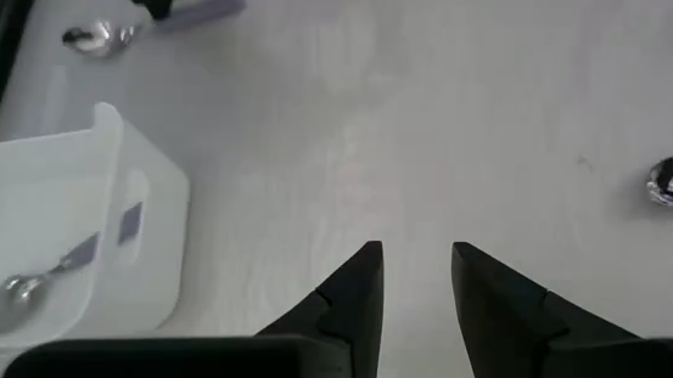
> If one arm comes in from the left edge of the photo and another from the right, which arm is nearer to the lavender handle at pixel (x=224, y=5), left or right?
Left
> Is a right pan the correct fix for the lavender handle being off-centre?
No
